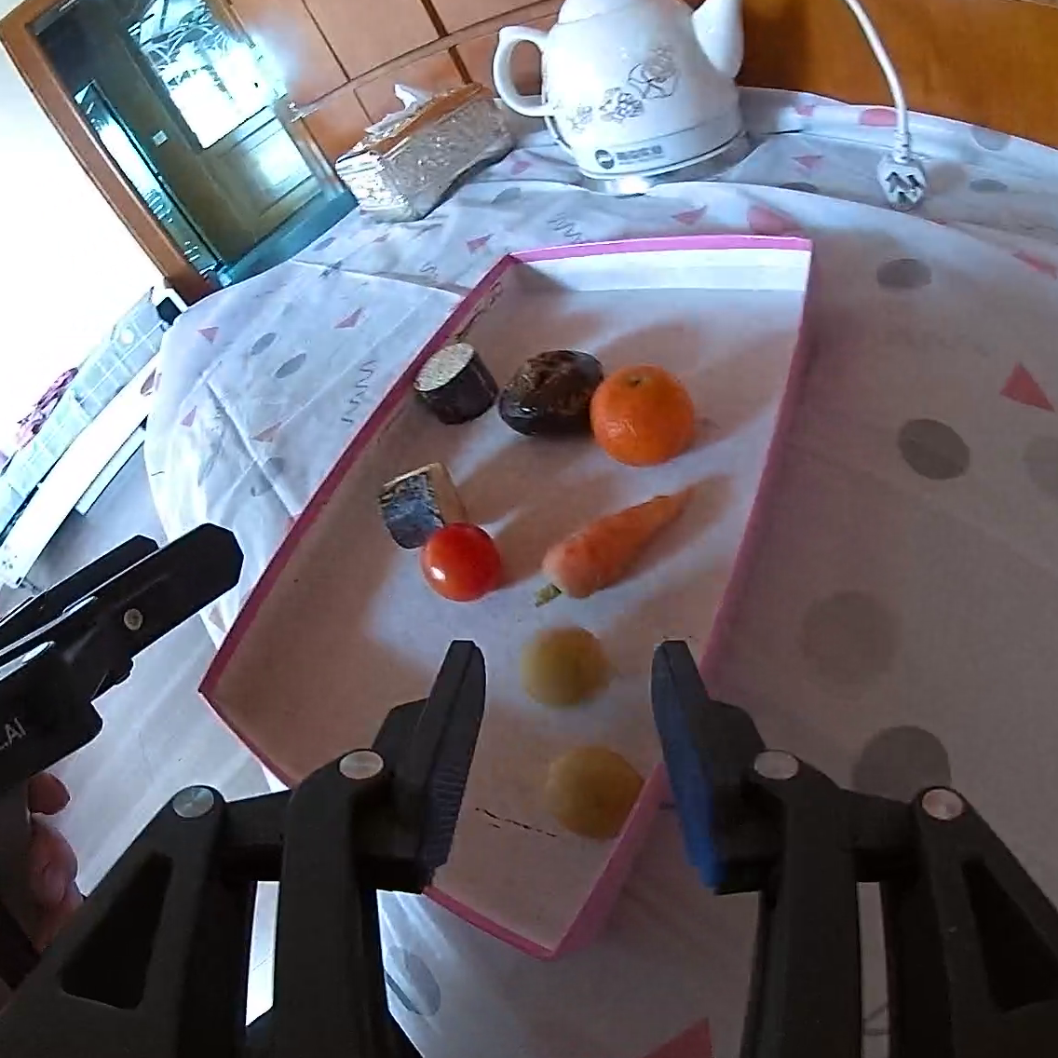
The pink-rimmed tray seen at 719,475: which way does the dark round fruit seen at 549,392 have to move to get there, right or left? Return JSON. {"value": "right"}
Pretend the robot grabs the carrot and brings it to the silver tissue box seen at 423,157. Does the gripper carry it left or right in the frame? Return JSON. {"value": "left"}
The silver tissue box seen at 423,157 needs to end up where the tomato seen at 460,561 is; how far left/right, up/down and forward/back should it go by the camera's axes? In millimetres, please. Roughly is fine. Positive means right and down and forward. Return JSON. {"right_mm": 114, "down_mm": 387, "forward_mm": -312}
